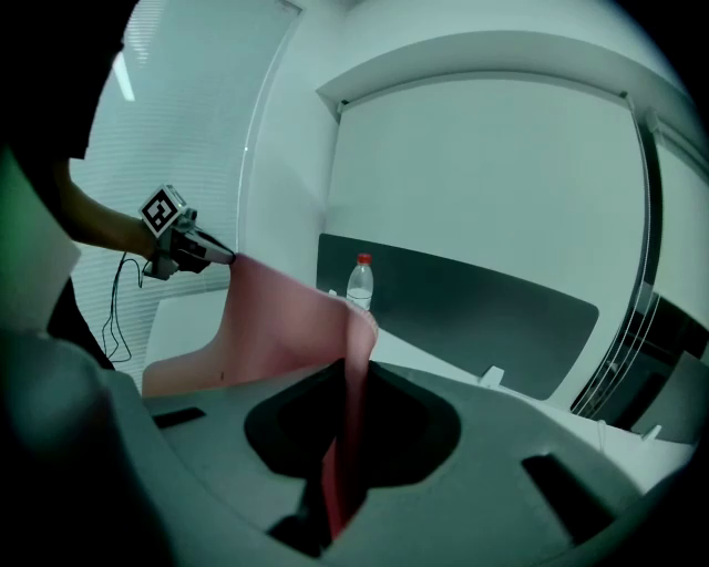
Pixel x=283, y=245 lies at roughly 76.7 cm from the camera.
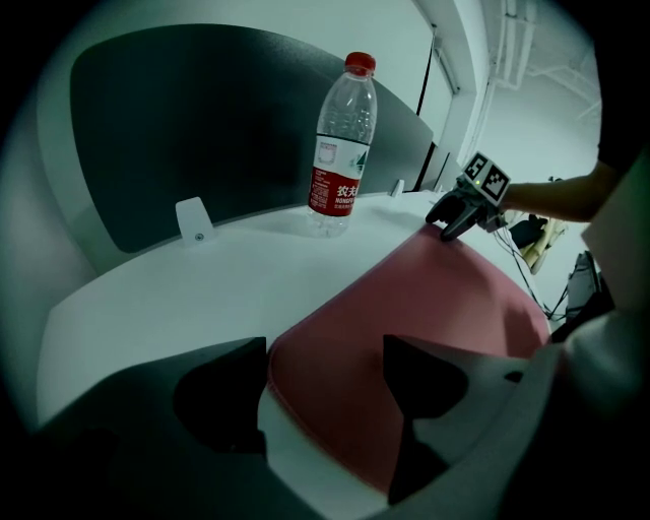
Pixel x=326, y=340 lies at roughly 11.5 cm from the camera.
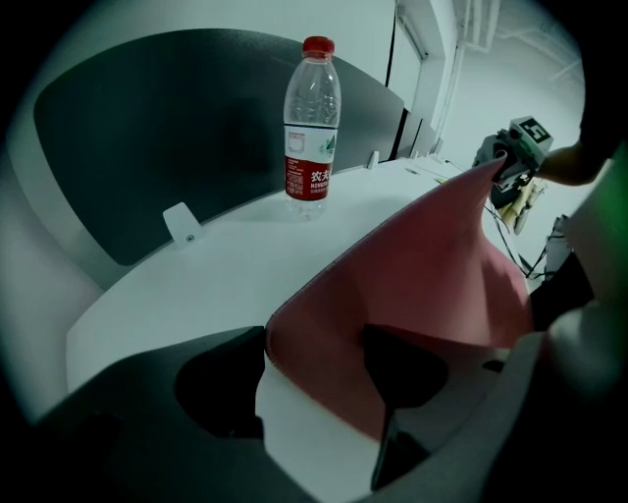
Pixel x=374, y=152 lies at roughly 40.6 cm from the camera.
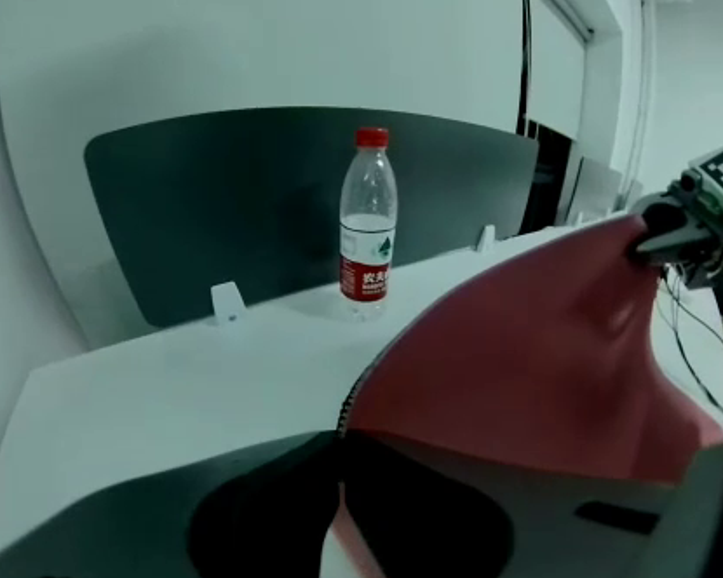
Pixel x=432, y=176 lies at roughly 41.3 cm from the camera.
